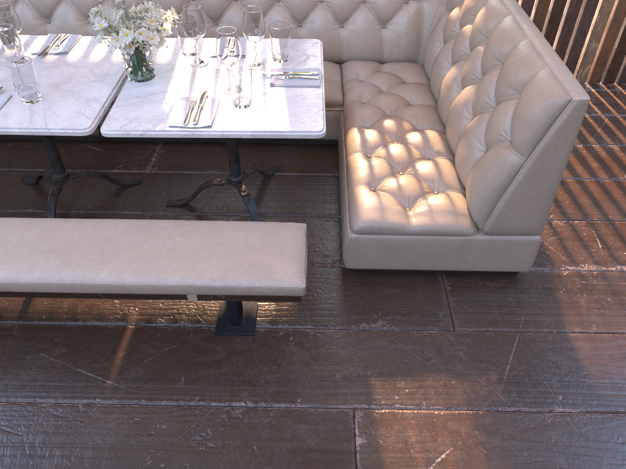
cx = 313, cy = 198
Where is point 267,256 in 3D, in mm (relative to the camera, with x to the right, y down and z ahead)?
(-152, 196, 1804)

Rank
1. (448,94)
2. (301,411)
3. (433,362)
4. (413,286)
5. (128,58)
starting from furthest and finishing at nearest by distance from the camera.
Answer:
(448,94) → (413,286) → (128,58) → (433,362) → (301,411)

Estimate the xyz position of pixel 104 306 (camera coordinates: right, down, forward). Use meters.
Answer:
(-0.82, 0.43, 2.13)

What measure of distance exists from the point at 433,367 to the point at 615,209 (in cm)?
136

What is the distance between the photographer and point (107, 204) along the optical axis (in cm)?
261

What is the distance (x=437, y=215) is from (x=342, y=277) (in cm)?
48

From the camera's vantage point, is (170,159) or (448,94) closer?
(448,94)

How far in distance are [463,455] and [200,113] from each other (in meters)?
1.45

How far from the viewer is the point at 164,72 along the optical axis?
2.22m

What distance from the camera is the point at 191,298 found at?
1.78 m

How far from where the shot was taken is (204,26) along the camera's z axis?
2.17 metres

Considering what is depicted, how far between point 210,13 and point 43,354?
1.98 metres

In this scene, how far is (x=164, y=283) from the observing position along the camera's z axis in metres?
1.73

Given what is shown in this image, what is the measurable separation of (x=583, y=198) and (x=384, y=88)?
1150 mm

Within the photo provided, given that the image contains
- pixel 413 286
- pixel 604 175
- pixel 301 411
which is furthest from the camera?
pixel 604 175

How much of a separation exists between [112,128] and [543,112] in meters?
1.46

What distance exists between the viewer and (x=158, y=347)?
6.54 feet

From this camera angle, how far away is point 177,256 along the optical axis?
1798 millimetres

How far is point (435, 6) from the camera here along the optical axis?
300 centimetres

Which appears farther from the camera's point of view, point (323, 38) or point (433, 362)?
point (323, 38)

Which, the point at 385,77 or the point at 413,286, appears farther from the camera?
the point at 385,77

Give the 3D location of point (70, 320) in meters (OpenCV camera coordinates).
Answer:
(-0.93, 0.47, 2.08)

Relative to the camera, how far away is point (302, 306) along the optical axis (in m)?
2.14
